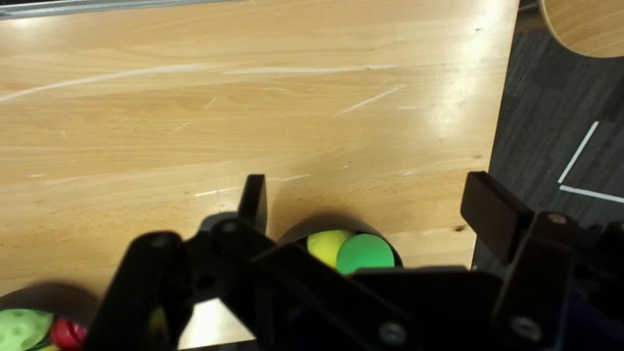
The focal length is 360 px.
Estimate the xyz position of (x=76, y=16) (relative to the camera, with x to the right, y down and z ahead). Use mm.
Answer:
(-236, -161, 357)

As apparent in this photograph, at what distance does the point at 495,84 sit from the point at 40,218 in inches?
22.49

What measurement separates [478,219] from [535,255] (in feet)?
0.200

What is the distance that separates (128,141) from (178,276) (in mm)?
362

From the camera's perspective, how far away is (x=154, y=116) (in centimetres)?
40.1

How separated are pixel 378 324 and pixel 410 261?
46.0cm

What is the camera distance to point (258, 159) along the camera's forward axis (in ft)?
1.381

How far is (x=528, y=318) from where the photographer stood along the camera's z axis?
71 mm

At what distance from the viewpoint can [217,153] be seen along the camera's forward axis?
0.416 m

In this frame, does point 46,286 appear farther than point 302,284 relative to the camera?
Yes

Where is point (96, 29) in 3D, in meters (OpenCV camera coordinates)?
(-0.219, -0.150, 0.363)

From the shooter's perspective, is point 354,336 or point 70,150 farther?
point 70,150

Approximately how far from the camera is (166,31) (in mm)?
367

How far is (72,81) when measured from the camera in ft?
1.252

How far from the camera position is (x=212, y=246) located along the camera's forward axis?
4.29 inches

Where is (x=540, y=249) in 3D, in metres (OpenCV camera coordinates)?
(0.058, 0.018, 0.091)

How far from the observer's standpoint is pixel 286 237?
17.64 inches

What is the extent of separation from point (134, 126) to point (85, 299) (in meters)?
0.254

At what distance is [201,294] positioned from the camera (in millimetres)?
103

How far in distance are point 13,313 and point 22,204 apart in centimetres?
13.2
